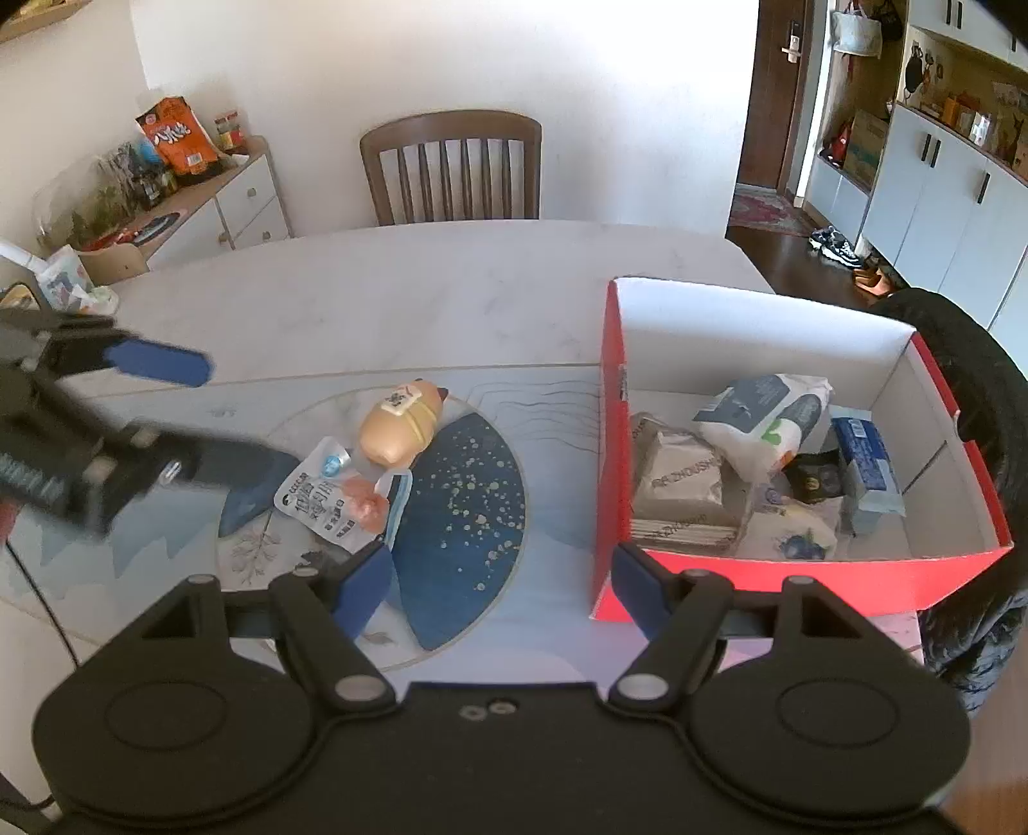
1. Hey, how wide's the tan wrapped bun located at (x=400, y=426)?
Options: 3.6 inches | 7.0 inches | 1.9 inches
1.9 inches
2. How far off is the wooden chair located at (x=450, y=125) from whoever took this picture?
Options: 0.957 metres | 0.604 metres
0.957 metres
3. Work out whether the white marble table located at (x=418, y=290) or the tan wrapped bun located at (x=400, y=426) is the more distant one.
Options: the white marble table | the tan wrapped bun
the white marble table
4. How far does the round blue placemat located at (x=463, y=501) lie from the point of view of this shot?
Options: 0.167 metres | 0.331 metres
0.331 metres
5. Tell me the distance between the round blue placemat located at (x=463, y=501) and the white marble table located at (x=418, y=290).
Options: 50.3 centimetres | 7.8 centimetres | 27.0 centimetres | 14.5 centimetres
27.0 centimetres
